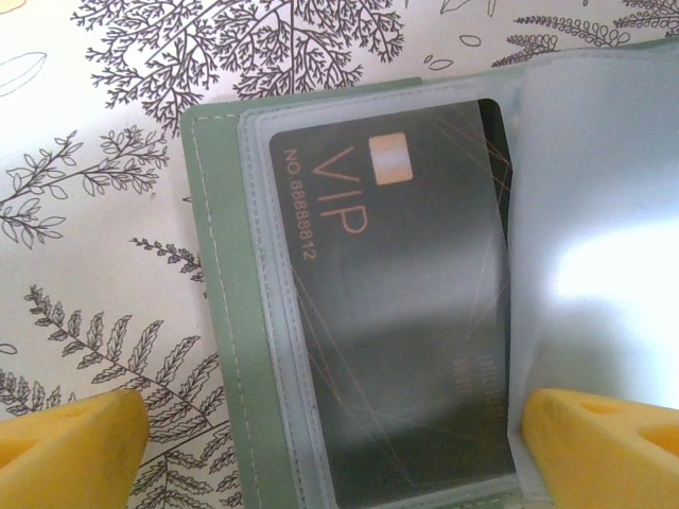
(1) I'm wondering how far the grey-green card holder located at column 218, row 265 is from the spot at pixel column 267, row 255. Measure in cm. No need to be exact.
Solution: 1 centimetre
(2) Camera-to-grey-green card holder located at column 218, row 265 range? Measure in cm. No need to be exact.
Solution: 9 centimetres
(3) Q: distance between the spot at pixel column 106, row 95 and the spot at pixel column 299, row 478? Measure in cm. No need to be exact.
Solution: 11 centimetres
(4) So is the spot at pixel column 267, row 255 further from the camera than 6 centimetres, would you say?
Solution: yes
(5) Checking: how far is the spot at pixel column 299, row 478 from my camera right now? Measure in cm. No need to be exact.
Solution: 9 centimetres
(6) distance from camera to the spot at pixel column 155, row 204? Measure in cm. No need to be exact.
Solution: 10 centimetres
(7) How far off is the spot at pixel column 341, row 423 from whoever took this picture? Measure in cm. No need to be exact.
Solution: 9 centimetres
